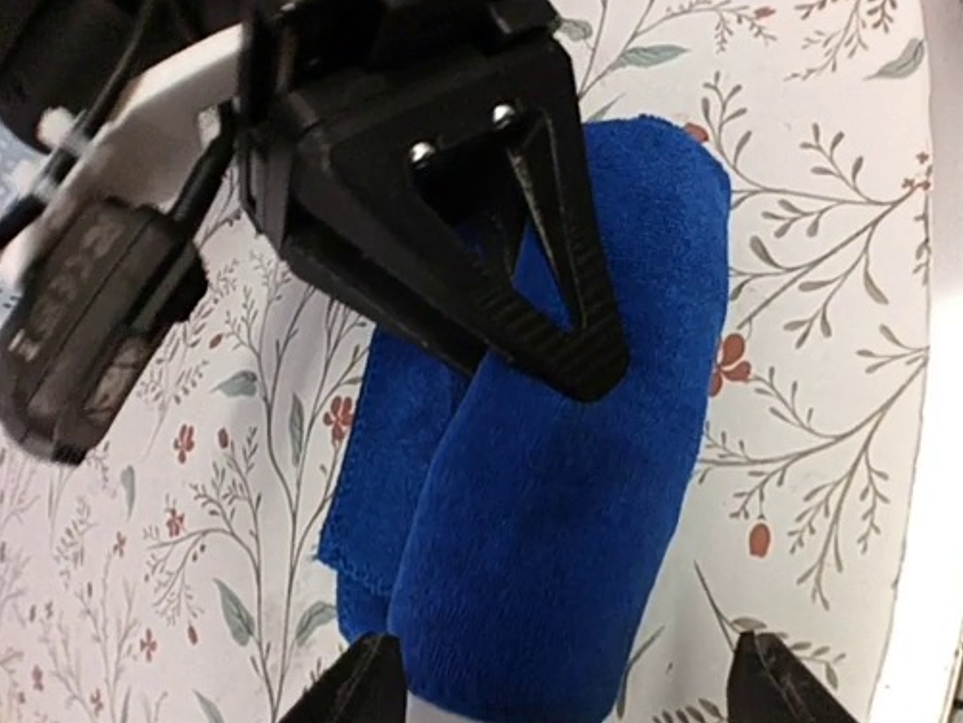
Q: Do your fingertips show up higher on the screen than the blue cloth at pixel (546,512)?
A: No.
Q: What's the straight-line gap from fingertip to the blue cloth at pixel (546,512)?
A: About 3.9cm straight-line.
